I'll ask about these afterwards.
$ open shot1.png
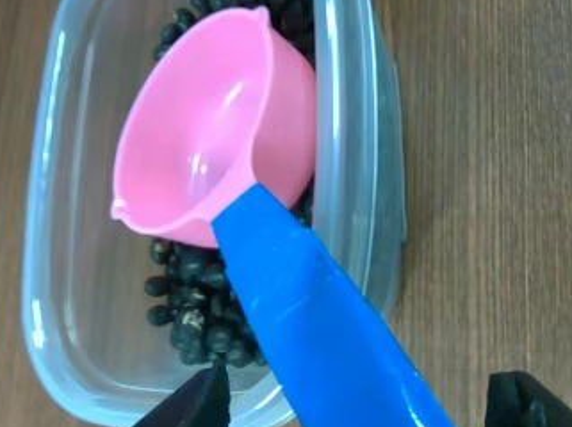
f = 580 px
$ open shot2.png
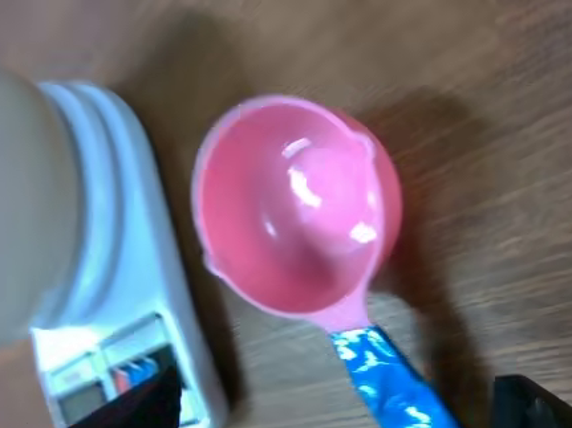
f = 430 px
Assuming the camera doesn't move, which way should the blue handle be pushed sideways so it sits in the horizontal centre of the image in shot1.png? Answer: Left.
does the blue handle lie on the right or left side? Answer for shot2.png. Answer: Right.
